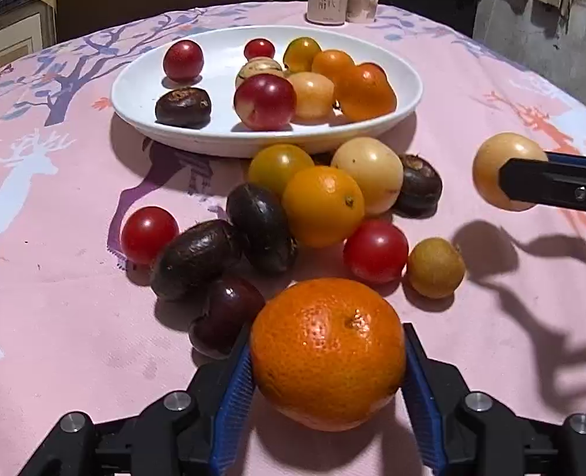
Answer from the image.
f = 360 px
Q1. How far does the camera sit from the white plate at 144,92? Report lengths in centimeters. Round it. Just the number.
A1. 28

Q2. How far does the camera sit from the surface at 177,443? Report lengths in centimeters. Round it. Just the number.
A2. 7

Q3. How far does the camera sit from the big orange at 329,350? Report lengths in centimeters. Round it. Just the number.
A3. 9

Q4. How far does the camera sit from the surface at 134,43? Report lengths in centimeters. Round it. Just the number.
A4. 45

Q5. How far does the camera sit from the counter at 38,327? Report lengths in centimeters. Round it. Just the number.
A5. 14

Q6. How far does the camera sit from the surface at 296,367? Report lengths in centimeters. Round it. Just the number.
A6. 9

